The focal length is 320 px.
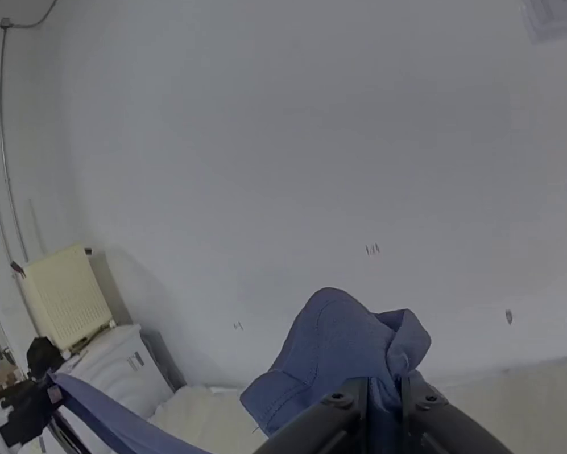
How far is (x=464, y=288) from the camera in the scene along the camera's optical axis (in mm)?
763

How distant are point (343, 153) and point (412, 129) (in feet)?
0.65

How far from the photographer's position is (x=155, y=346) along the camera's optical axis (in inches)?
67.52

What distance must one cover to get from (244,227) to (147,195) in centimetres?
55.0

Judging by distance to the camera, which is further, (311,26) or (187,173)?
(187,173)

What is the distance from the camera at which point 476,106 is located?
0.64 metres

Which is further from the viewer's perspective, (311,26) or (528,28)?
(311,26)

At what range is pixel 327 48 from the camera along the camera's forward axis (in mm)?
806

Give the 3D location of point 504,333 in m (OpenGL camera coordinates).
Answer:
(0.606, -0.308, -0.726)

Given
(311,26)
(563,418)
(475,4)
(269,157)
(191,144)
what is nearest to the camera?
(563,418)

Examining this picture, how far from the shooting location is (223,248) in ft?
3.90

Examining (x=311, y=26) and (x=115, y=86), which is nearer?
(x=311, y=26)

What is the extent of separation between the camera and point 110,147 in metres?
1.45

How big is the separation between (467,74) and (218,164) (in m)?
0.81

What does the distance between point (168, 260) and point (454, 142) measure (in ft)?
3.96

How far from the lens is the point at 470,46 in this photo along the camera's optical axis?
0.61 meters

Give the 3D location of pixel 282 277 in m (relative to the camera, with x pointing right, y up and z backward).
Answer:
(-0.005, -0.165, -1.075)

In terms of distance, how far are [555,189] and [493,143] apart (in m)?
0.20

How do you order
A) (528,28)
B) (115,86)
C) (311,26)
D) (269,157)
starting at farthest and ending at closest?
(115,86), (269,157), (311,26), (528,28)

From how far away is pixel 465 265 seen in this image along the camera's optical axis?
750 mm

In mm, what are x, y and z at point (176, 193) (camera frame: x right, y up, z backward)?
(-426, 131, -1254)

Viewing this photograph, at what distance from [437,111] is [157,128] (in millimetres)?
1042

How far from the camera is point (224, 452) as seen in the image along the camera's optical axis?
0.88 metres
